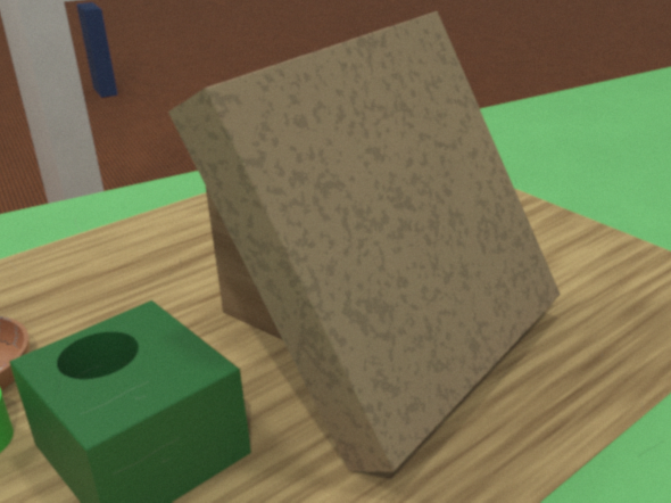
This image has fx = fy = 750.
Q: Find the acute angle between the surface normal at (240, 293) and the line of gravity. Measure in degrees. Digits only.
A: 90
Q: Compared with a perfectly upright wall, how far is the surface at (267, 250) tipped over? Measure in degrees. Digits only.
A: 0
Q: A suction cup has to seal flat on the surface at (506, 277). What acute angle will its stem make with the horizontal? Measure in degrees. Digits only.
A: 30
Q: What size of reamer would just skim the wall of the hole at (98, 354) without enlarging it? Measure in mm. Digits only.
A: 31
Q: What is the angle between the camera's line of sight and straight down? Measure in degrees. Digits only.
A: 60
